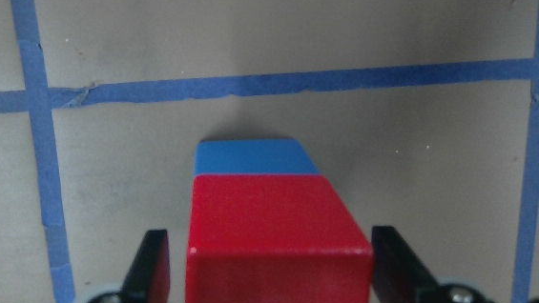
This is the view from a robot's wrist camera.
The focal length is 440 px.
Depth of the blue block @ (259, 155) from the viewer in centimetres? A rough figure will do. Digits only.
19

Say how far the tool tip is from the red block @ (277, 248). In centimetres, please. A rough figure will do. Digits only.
3

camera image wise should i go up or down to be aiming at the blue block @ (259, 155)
up

